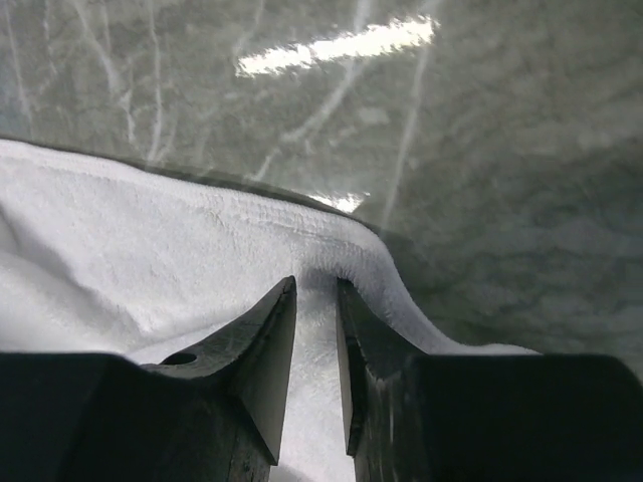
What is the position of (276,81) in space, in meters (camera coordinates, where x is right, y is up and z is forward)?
(-0.017, 0.051, 0.127)

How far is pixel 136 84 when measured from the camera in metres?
0.15

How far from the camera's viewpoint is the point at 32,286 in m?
0.22

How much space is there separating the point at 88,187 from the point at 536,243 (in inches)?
7.56

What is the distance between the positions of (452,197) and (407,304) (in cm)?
4.2

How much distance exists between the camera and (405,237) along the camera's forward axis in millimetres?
131

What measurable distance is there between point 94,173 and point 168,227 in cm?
4.6

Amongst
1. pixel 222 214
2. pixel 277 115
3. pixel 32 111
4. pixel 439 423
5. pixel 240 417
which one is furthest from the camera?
pixel 32 111

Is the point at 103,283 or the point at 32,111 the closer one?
the point at 32,111

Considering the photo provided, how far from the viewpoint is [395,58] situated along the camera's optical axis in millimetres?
109

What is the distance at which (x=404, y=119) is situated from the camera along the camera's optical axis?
0.12m

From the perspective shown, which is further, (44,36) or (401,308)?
(44,36)

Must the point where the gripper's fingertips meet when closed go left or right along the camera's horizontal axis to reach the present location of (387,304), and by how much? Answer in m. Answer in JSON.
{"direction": "right", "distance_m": 0.026}

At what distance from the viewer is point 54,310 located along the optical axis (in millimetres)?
225

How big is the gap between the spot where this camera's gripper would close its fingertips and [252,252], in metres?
0.03

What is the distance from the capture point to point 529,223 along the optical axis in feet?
0.37

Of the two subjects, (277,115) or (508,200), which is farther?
(277,115)

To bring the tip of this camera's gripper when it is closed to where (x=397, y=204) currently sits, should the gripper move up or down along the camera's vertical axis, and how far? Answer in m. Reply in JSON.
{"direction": "up", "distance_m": 0.030}

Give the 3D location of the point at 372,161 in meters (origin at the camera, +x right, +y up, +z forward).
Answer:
(0.013, 0.025, 0.125)

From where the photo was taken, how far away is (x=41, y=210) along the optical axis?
20.8 cm

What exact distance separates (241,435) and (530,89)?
0.10 metres

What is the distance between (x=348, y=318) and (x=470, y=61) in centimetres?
7.4

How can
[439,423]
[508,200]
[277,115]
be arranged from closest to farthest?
[439,423] < [508,200] < [277,115]

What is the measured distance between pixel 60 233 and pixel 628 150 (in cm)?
24.5

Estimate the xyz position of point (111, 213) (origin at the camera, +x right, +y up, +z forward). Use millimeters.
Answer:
(-104, 12, 187)

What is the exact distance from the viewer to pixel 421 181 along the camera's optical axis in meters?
0.12

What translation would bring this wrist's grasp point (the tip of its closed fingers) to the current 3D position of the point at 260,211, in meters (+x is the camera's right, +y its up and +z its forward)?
(-0.020, 0.029, -0.001)
